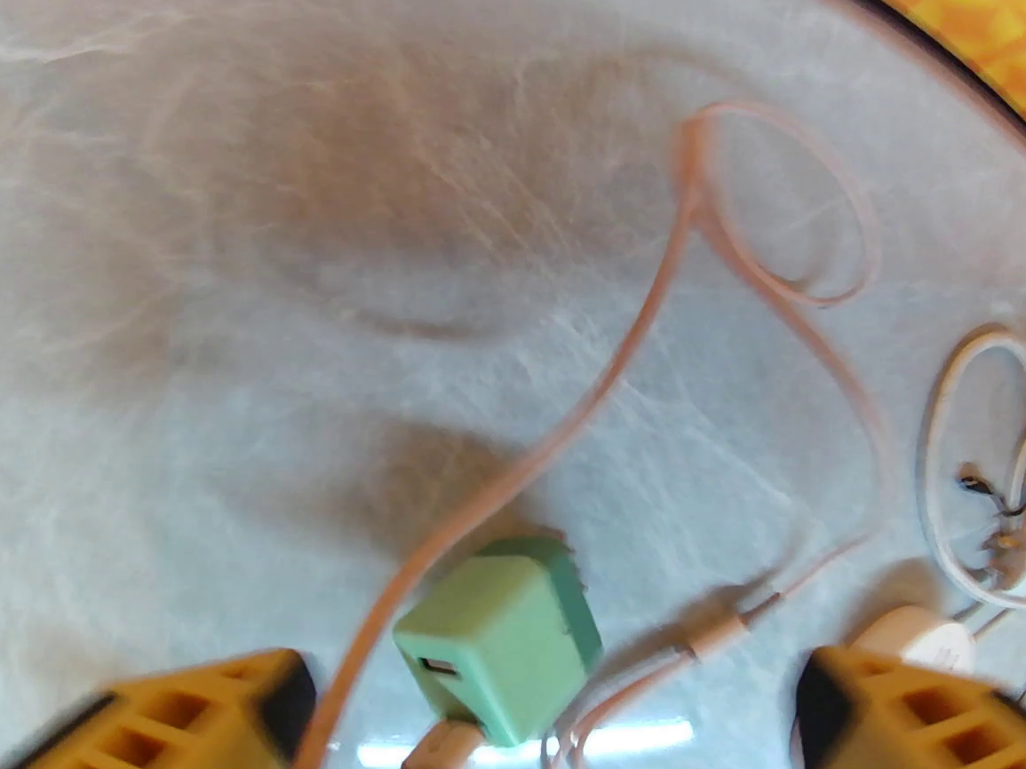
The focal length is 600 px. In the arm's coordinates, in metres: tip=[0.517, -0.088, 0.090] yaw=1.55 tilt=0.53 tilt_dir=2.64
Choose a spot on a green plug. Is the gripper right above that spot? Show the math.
Green plug: pixel (501, 642)
Going straight down, the gripper lands at: (438, 542)
Offset right in the picture ≈ 0.008 m
Offset up in the picture ≈ -0.015 m
Picture right, in the arm's axes = (cos(yaw), sin(yaw)) = (cos(1.55), sin(1.55)) = (0.021, 1.000)
Picture up, in the arm's axes = (-sin(yaw), cos(yaw)) = (-1.000, 0.021)
Move = offset right × picture right + offset up × picture up = 0.008 × (0.021, 1.000) + (-0.015) × (-1.000, 0.021) = (0.015, 0.008) m
Target = tip + move = (0.517, -0.088) + (0.015, 0.008) = (0.532, -0.080) m
Length of the move = √(0.015² + 0.008²) = 0.017 m
Lined up (within 0.02 m)? 0.017 < 0.02, so yes
